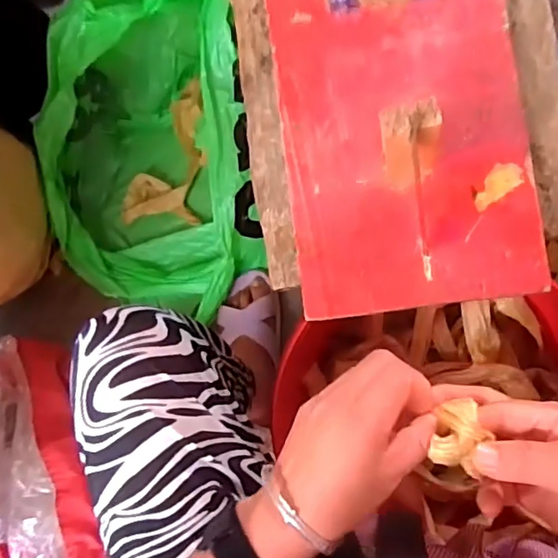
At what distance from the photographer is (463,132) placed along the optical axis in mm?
380

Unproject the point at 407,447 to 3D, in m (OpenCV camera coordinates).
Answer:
(0.072, 0.095, 0.298)

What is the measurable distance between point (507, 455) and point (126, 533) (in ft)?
0.90

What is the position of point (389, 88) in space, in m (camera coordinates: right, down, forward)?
(0.081, -0.134, 0.403)

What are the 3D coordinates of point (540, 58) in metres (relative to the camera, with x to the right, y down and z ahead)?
(0.187, -0.155, 0.392)

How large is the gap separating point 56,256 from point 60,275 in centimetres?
3.2

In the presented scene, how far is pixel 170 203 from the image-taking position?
2.931 ft

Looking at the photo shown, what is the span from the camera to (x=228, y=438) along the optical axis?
421 mm

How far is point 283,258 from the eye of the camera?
412mm

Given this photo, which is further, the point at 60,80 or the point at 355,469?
the point at 60,80

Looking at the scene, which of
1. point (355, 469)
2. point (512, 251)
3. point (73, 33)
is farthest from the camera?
point (73, 33)

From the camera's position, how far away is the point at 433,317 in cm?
59.0

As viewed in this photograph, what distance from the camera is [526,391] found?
0.50 metres

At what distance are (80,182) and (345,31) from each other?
61.7 centimetres

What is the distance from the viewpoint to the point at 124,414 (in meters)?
0.40

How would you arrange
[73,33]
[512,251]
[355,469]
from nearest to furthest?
1. [355,469]
2. [512,251]
3. [73,33]

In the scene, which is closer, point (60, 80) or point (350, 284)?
point (350, 284)

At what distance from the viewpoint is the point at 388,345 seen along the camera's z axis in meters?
0.59

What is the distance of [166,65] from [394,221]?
60.5 cm

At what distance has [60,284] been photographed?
3.100ft

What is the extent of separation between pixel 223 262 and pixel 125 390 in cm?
41.1

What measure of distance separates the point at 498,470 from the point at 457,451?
0.91 inches

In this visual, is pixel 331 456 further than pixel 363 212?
No
